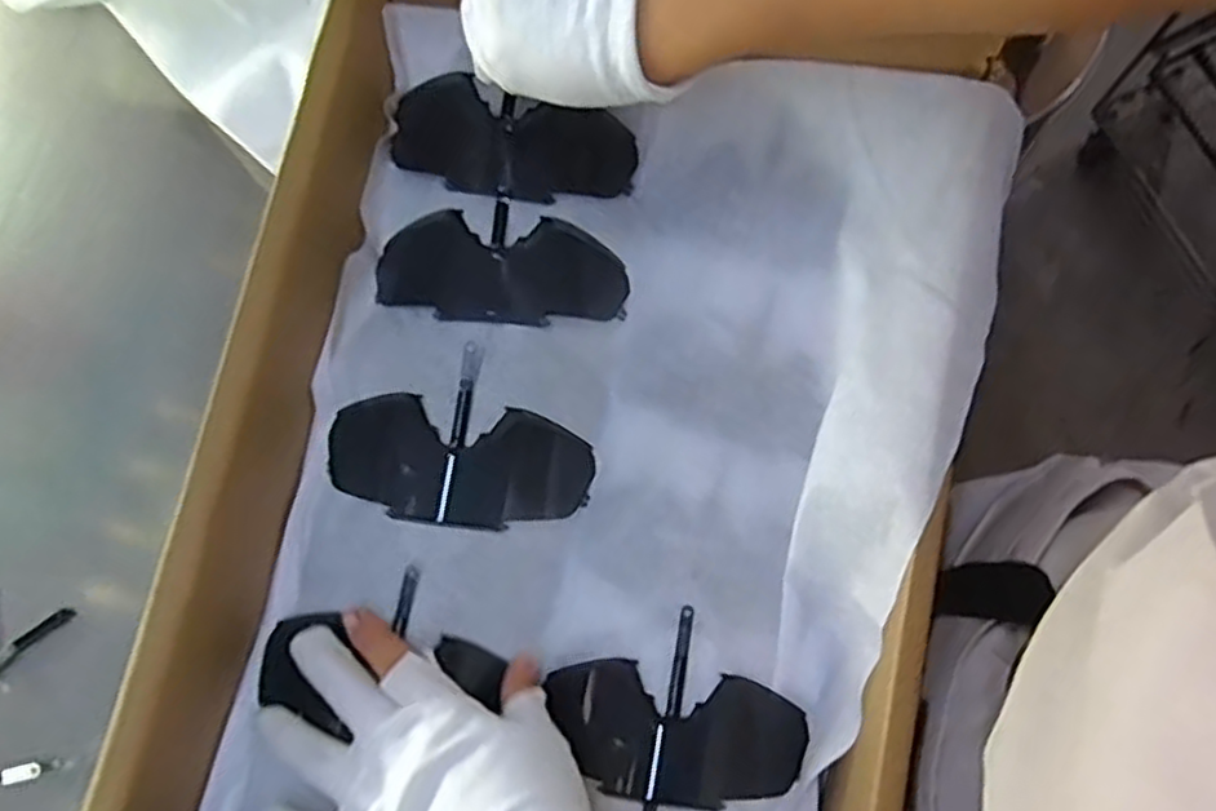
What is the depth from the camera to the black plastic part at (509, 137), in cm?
47.8
